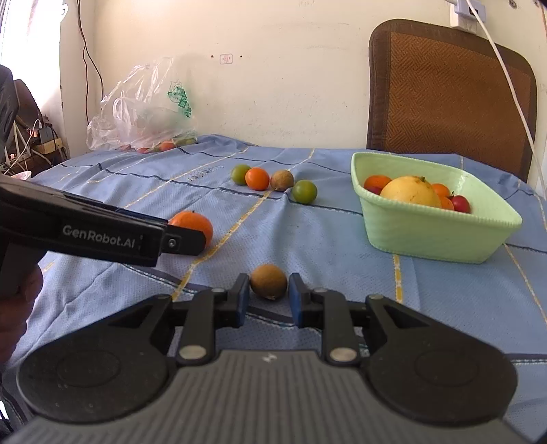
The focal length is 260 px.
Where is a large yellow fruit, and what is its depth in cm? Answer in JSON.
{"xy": [407, 188], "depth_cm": 18.9}
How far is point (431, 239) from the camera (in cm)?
17.4
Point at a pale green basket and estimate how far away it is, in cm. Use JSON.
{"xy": [397, 227], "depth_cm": 17.9}
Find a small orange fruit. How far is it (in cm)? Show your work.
Location: (257, 179)
Endpoints: (245, 179), (269, 179)
Span in pixels = 269 - 245 = 24 px
True span ≈ 3.1 cm
Distance from the camera = focal length * true span / span in pixels = 260 * 3.1 / 24 = 33.6 cm
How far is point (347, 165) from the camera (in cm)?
43.3
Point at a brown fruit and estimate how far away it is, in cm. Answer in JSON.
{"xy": [268, 281], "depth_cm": 14.0}
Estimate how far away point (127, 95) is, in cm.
50.3
